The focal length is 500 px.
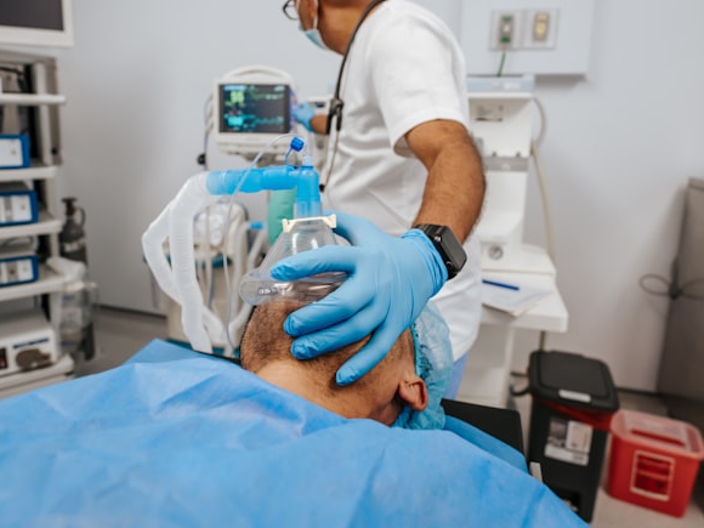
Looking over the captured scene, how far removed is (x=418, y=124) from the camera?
874 millimetres

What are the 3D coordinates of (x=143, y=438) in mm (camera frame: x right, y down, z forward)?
(-183, 149, 439)

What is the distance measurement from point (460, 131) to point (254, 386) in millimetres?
585

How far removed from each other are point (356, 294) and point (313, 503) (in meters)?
0.24

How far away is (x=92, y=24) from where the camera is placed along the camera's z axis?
2.46 metres

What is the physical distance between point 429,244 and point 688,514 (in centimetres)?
167

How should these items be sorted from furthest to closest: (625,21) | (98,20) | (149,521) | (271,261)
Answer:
1. (98,20)
2. (625,21)
3. (271,261)
4. (149,521)

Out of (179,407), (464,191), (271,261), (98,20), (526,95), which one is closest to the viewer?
(179,407)

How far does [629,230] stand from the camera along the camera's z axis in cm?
214

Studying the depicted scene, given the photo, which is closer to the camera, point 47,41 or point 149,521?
point 149,521

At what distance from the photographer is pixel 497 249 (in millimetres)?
1643

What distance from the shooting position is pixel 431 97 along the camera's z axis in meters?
0.88

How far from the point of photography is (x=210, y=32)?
7.59ft

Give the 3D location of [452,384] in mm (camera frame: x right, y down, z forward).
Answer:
(223, 266, 1184)

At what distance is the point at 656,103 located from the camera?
199 centimetres

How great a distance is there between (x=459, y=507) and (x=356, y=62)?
33.4 inches

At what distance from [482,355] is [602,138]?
113 cm

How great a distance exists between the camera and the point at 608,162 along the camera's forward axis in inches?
82.2

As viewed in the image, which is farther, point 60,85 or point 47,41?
point 60,85

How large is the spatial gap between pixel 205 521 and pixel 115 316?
279 cm

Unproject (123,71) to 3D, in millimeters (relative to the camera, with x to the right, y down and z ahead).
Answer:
(-1233, -1040, 2486)

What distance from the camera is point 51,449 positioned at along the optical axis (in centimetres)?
39

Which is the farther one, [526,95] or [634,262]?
[634,262]
